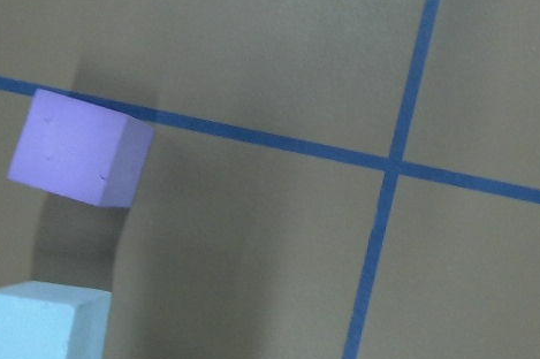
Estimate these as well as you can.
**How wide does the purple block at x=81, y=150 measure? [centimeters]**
approximately 6 cm

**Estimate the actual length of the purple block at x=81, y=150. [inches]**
approximately 3 in

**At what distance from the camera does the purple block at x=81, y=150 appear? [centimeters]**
approximately 31 cm

